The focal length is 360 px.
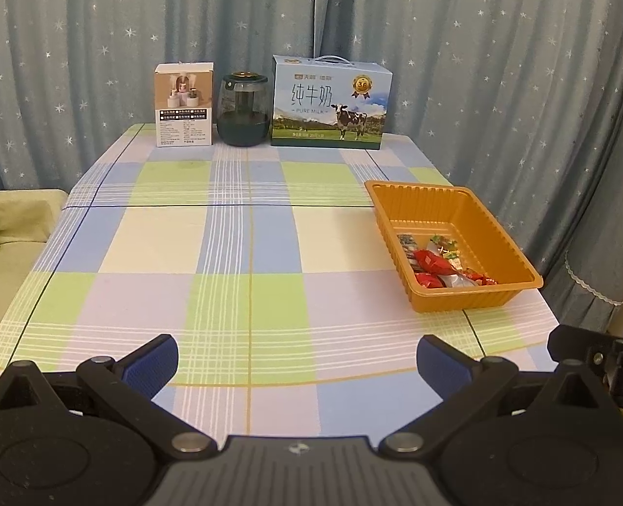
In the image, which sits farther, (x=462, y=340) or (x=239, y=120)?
(x=239, y=120)

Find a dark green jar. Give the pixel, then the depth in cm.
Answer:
[243,108], 78.2 cm

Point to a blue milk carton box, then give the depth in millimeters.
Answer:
[331,103], 805 millimeters

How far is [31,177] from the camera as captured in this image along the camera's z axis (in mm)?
994

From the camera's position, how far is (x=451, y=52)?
3.057 feet

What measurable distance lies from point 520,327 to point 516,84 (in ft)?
3.294

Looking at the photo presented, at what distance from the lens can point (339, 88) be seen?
2.576 feet

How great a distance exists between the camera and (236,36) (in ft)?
2.961

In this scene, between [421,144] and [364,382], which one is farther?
[421,144]

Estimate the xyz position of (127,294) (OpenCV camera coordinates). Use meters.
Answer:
(-0.243, 0.055, 0.438)

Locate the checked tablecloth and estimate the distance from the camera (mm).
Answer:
(248, 252), 536 mm

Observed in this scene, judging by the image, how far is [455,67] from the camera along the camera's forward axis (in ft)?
3.139

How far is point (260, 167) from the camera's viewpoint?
74.7 cm

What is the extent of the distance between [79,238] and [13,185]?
2.827ft

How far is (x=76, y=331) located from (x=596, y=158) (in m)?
1.734

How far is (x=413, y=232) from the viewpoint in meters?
0.622

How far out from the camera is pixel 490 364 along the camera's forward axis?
9.1 cm

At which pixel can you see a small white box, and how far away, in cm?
[184, 106], 74.8 cm

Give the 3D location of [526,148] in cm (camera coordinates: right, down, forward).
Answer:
(82.2, -39.5, 117.8)

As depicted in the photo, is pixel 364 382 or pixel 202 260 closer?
pixel 364 382

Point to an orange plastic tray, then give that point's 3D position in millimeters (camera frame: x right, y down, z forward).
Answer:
(468,300), at (213, 64, 461)

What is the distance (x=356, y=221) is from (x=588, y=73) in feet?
3.654
